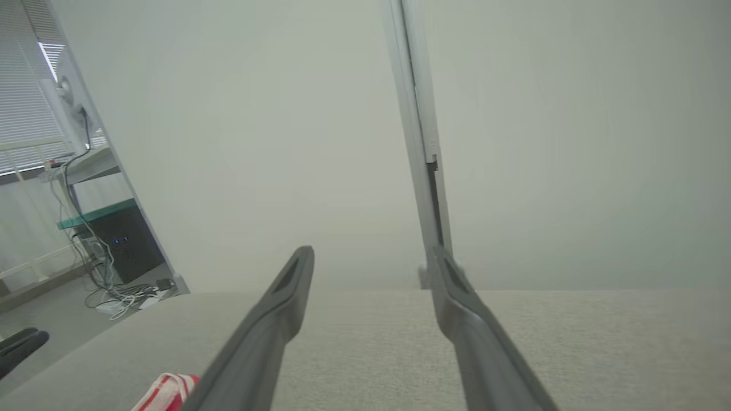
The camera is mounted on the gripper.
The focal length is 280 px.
From where the picture was taken, the spot at (x=658, y=125) is about 455 mm away.
The depth at the spot at (x=398, y=100) is 596 mm.
Looking through the camera, the spot at (x=453, y=180) is about 617 mm away.
The depth of the spot at (x=348, y=171) is 700 mm.
The spot at (x=208, y=248) is at a depth of 1005 mm.
The vector from the spot at (x=208, y=248) to the spot at (x=348, y=171) has a length of 630 mm.
